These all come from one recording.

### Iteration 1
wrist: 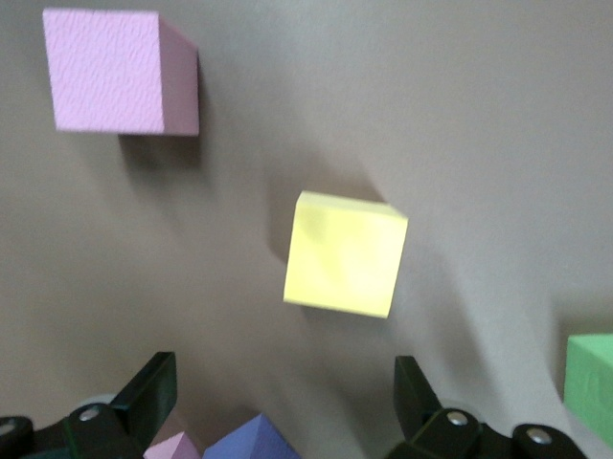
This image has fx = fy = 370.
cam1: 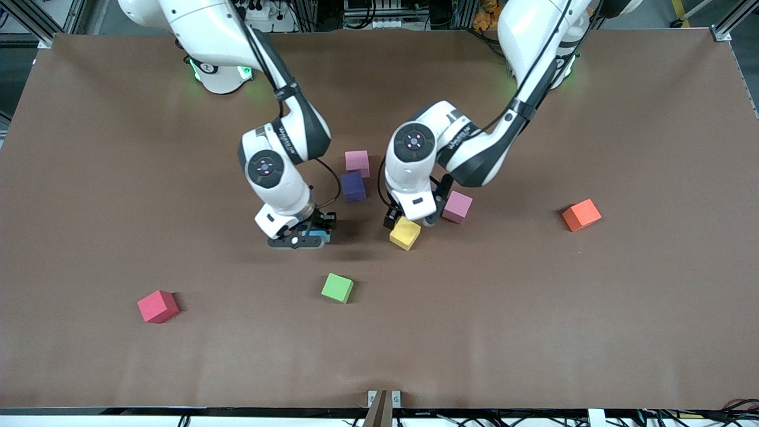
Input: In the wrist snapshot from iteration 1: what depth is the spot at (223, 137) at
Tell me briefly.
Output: About 26.1 cm.
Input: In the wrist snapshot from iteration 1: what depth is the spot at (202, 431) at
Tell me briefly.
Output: Approximately 31.2 cm.

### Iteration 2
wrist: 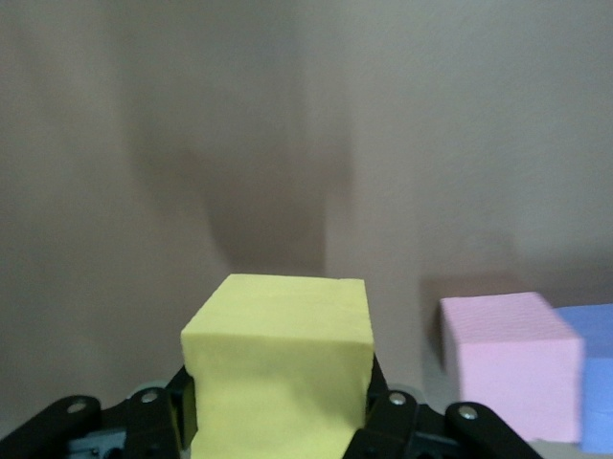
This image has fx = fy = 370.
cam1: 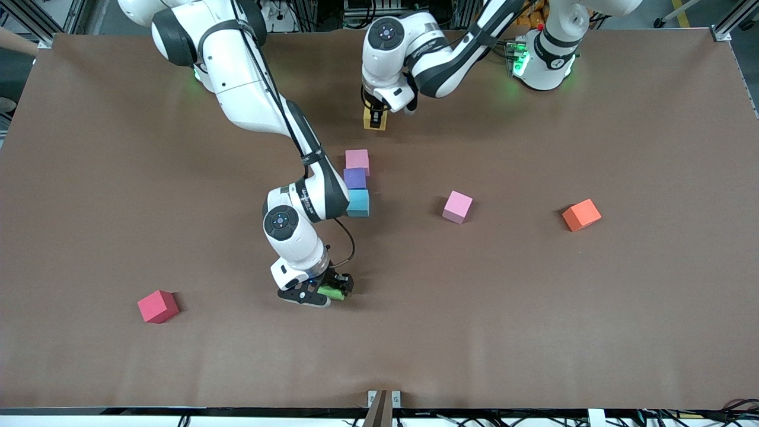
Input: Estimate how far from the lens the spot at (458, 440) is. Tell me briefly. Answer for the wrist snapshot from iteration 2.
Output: It's 10.0 cm away.
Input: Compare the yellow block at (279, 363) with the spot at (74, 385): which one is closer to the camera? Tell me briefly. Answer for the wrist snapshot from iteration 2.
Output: That's the yellow block at (279, 363).
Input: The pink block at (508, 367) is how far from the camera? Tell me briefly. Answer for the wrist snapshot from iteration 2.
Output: The pink block at (508, 367) sits about 19.8 cm away.
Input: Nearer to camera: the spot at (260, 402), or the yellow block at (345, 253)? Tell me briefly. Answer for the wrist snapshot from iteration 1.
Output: The yellow block at (345, 253) is closer to the camera.
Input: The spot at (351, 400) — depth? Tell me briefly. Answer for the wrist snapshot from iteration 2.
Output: About 12.0 cm from the camera.
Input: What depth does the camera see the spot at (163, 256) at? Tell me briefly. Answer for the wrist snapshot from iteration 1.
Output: Looks like 28.0 cm.
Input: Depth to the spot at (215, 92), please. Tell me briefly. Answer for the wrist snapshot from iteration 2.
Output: Roughly 24.4 cm.
